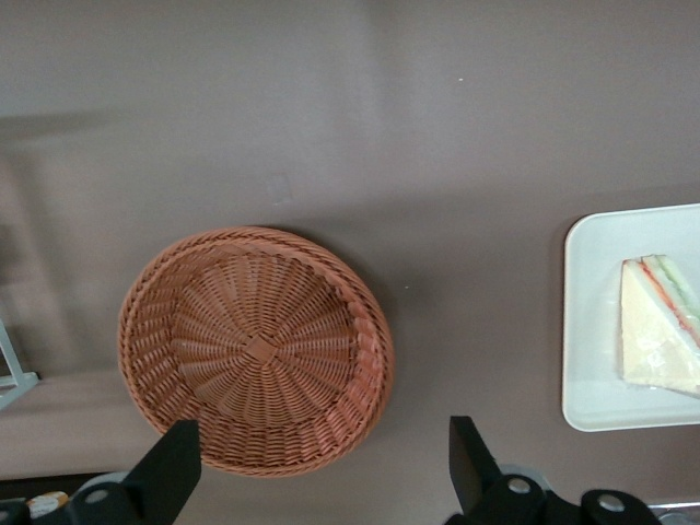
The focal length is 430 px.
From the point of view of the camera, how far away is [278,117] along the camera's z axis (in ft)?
1.446

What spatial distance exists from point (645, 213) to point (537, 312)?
15.1 centimetres

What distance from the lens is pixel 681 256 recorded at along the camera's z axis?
0.455 metres

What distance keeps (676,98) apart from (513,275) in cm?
23.2

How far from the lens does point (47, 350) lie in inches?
20.71

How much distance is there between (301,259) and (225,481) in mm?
346

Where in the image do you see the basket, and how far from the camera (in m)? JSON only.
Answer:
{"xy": [255, 347], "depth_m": 0.492}

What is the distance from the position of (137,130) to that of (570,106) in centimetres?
45.1

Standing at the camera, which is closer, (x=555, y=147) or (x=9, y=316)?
(x=555, y=147)

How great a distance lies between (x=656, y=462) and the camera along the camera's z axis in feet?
1.722

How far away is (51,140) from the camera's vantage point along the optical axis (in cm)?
45.8

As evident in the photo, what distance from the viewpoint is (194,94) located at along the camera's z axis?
0.439 m

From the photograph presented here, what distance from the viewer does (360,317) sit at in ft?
1.481

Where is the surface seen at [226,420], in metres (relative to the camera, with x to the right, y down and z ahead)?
(-0.155, 0.186, 0.518)

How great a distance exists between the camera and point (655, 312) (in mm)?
428

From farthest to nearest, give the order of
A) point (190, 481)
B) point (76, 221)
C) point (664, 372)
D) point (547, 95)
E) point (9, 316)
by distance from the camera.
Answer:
point (9, 316) → point (76, 221) → point (664, 372) → point (547, 95) → point (190, 481)

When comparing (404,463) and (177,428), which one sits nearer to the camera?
(177,428)

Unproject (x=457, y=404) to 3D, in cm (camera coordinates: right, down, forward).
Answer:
(12.7, 16.5, 51.6)
